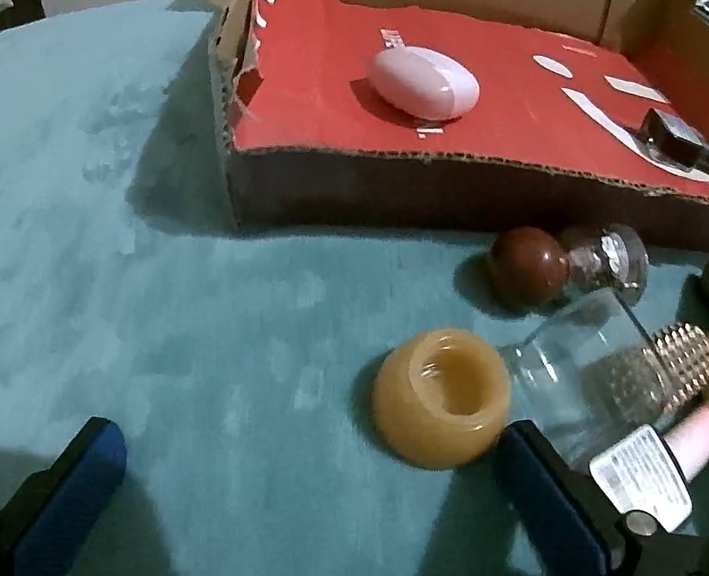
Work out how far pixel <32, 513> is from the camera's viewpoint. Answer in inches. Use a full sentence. The estimated depth of pixel <32, 513> from the camera is 2.4 in.
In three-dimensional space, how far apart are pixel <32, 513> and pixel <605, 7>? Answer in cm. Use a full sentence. The distance of pixel <32, 513> from pixel <605, 7> is about 47.3 cm.
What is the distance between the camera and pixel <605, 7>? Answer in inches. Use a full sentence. The range from the camera to pixel <605, 7> is 12.1 in.
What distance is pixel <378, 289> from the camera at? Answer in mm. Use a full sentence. The distance from the camera to pixel <378, 289> is 144 mm.
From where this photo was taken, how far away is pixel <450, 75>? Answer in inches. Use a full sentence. Pixel <450, 75> appears at a camera distance of 7.6 in.
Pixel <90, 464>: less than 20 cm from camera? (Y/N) Y
